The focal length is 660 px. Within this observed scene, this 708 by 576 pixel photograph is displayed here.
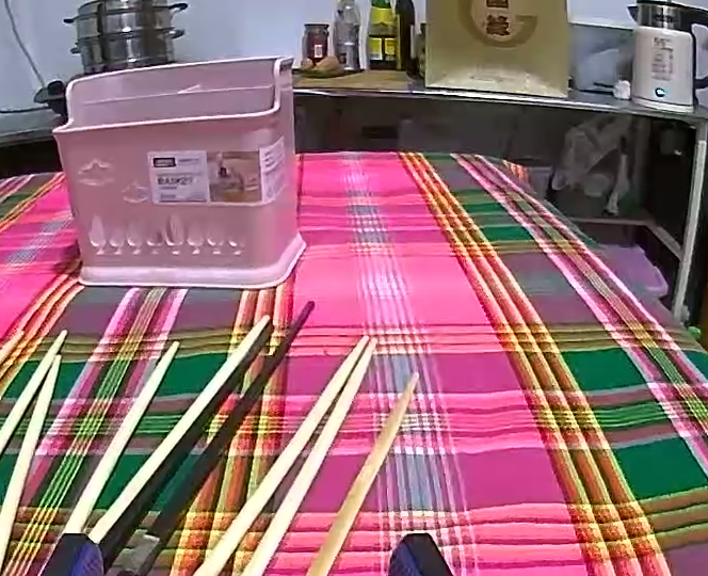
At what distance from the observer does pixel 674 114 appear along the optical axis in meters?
1.242

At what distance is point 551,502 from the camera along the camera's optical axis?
22.8cm

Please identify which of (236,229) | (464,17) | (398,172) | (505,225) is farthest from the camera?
(464,17)

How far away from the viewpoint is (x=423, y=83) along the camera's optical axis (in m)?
1.370

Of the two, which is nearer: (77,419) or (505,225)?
(77,419)

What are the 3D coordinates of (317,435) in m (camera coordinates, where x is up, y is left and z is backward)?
(-0.060, 0.015, -0.264)

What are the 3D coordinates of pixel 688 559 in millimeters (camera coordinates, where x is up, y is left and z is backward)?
(-89, -123, -197)

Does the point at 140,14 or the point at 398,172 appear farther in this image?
the point at 140,14

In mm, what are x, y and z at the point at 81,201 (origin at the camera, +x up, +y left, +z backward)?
(61, 174, -400)

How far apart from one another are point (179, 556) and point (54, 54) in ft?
6.111

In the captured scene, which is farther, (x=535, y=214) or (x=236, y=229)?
(x=535, y=214)

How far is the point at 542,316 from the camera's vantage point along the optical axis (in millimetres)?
367

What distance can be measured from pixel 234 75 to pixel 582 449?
1.104 feet

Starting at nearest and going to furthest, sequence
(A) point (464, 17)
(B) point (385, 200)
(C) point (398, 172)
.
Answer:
(B) point (385, 200)
(C) point (398, 172)
(A) point (464, 17)

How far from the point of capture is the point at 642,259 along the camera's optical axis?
1538 mm

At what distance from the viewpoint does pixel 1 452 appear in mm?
246

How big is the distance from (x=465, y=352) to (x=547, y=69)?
1108mm

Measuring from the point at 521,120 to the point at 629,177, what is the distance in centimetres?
31.5

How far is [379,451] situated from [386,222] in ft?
0.968

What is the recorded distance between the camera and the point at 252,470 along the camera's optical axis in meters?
0.244

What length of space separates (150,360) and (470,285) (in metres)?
0.198

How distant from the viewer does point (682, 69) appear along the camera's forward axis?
1.213 metres

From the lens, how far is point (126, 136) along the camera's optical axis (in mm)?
378
